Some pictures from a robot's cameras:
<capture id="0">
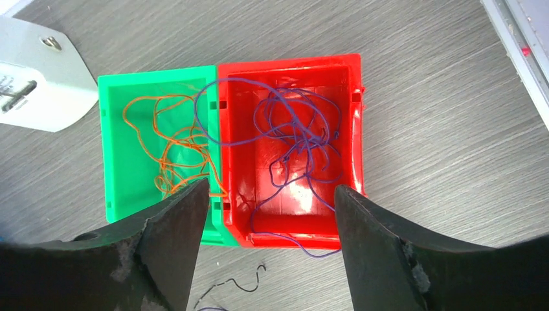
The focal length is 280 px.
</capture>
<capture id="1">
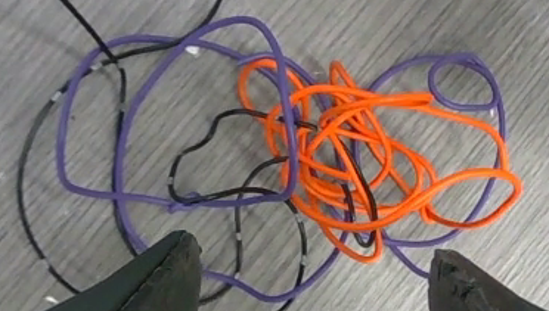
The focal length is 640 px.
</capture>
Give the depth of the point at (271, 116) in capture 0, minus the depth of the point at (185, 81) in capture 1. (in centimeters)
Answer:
12.8
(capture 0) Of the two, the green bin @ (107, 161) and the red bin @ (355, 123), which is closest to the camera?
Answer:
red bin
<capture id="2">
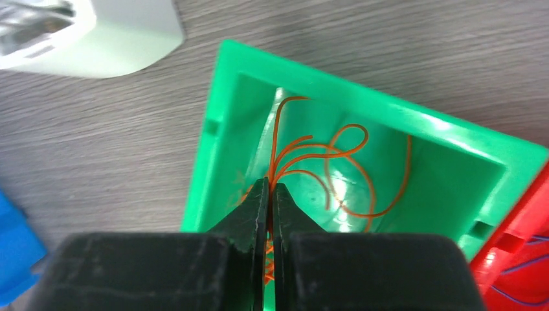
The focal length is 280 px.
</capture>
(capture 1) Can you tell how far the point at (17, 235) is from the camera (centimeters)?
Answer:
17.8
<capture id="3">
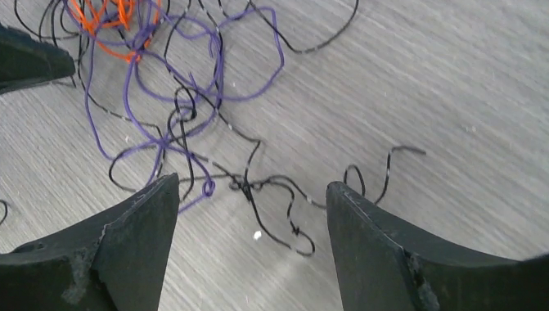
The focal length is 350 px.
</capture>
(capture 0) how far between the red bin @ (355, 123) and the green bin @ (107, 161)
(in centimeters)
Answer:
23.6
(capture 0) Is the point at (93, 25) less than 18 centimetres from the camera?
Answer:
No
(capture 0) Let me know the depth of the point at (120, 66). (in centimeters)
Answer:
34.7
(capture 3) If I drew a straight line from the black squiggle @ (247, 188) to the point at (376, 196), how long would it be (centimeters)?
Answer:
7.5
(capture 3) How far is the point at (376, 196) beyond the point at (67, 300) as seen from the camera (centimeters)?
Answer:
13.7
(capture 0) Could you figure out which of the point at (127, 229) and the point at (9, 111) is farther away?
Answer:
point at (9, 111)
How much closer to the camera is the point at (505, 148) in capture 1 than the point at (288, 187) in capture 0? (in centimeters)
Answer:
12.3
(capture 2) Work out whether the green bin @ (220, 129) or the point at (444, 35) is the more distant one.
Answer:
point at (444, 35)
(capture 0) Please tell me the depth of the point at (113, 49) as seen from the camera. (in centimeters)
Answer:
34.8
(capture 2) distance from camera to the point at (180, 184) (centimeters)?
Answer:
22.8
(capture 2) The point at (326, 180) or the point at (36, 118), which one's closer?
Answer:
point at (326, 180)
